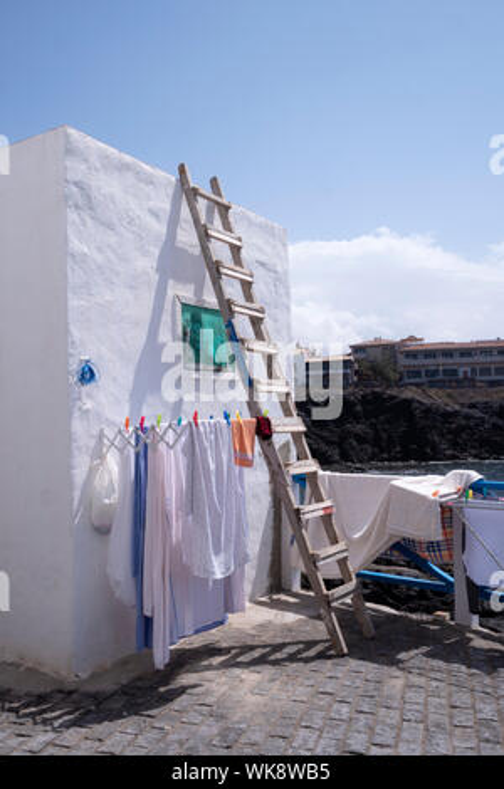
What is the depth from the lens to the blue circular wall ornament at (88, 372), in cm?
448.4
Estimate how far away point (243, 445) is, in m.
4.645
